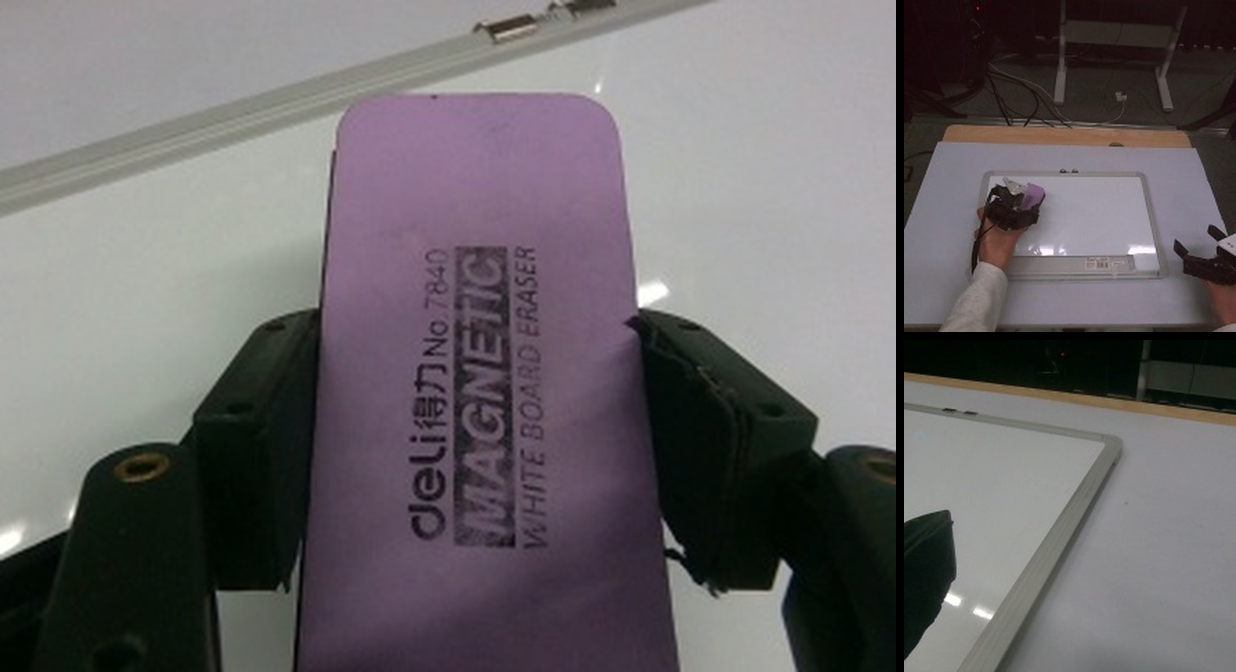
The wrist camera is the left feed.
d(the spot at x=861, y=266, the purple magnetic whiteboard eraser @ x=474, y=390)	16.1 centimeters
distance from camera to the purple magnetic whiteboard eraser @ x=474, y=390	8.4 centimeters
deeper of the spot at x=861, y=390 and the spot at x=748, y=575	The spot at x=861, y=390
camera range to the spot at x=54, y=426	15.1 centimeters
which nearer the spot at x=194, y=303 vs the spot at x=704, y=197	The spot at x=194, y=303
the spot at x=49, y=301 range from camera	16.7 centimeters
